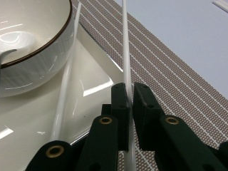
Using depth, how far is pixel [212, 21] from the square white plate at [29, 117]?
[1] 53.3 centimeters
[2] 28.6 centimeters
2
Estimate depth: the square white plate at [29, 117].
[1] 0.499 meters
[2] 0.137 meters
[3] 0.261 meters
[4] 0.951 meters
2
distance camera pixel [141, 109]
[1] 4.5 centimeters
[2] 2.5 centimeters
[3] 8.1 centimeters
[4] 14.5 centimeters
3
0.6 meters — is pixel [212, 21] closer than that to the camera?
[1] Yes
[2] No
1
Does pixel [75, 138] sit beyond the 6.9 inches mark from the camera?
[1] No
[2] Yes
1
